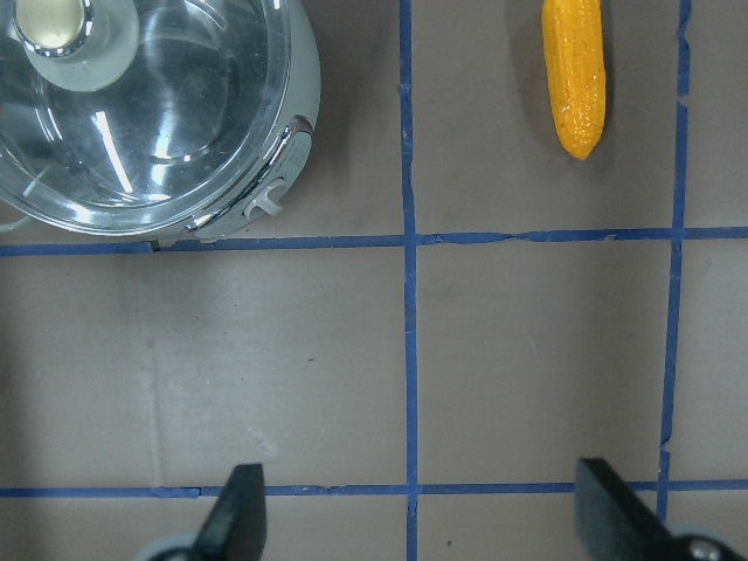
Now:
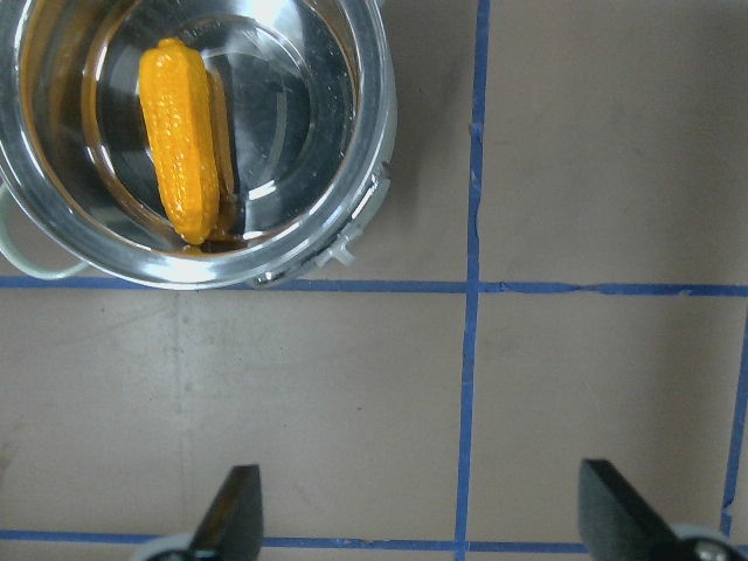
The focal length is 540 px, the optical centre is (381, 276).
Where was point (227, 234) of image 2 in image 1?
hidden
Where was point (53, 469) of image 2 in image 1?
[30, 427]
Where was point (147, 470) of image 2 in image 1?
[117, 425]
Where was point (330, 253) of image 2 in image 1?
[253, 201]
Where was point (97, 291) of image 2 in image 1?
[63, 258]
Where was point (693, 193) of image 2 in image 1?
[614, 141]
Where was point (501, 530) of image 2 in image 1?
[450, 472]
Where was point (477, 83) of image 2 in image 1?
[403, 47]
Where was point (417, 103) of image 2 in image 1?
[348, 68]
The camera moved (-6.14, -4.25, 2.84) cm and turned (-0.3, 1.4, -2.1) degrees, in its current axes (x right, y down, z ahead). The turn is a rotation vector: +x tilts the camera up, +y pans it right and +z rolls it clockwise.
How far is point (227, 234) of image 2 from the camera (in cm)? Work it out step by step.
Same point in image 1: hidden, so can't triangulate
Depth by eye ≈ 39.6 cm
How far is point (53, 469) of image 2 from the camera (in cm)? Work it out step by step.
Same point in image 1: (30, 427)
Lens distortion: small
With the camera's turn undone = (30, 427) rotated by (0.3, -1.4, 2.1) degrees = (6, 413)
Disparity in y = 413 - 469 = -56 px
Pixels from centre = 413 - 276 = 137 px
Depth = (focal length × move down - pixels from centre × move ahead) / disparity = (540 × (-4.25) - 137 × 2.84) / (-56) = (-2295 - 389.08) / (-56) = -2684.08 / (-56) = 47.9 cm
